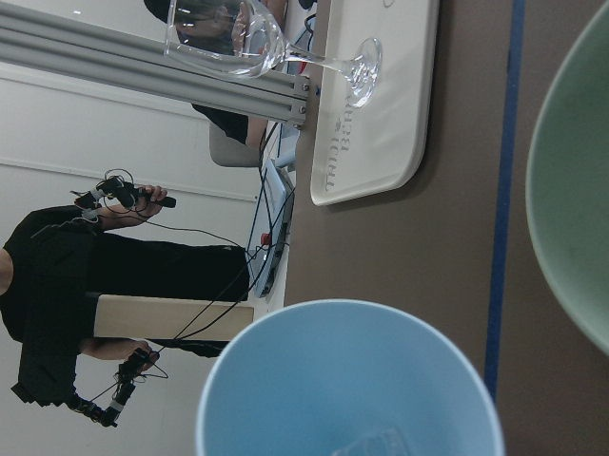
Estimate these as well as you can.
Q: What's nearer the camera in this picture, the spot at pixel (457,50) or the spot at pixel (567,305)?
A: spot at pixel (567,305)
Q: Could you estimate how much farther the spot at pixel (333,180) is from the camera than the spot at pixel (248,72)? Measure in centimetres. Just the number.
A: 8.4
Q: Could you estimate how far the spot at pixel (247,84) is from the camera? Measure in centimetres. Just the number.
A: 58.9
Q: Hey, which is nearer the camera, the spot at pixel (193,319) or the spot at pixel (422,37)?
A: spot at pixel (422,37)
